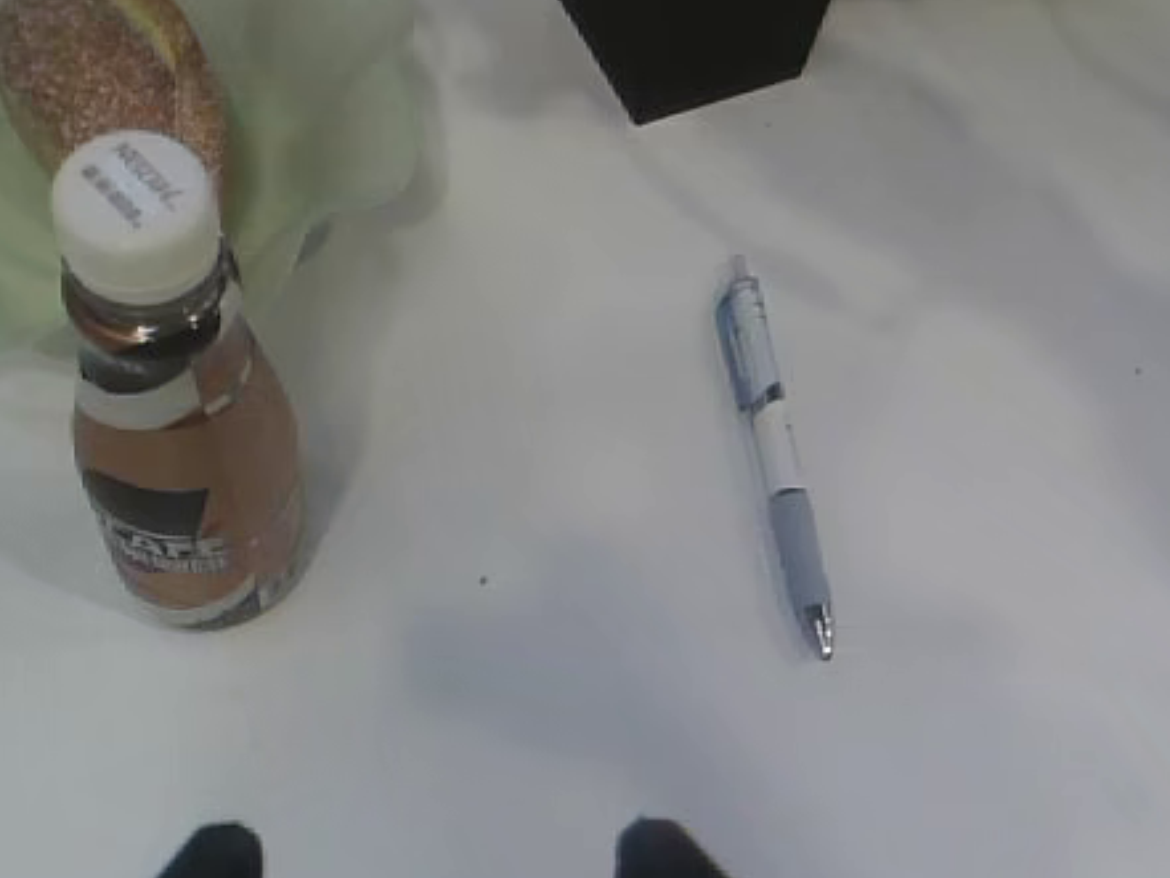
Q1. is the bottle thinner than 1 inch across
Reply YES or NO.
A1. NO

Q2. In terms of depth, which comes first from the camera: the pen or the bottle?
A2. The bottle.

Q3. Measure the bottle seen at x=181, y=417 to the pen seen at x=741, y=316, straight line. Report lengths in inches. Round it.
A3. Best guess: 9 inches.

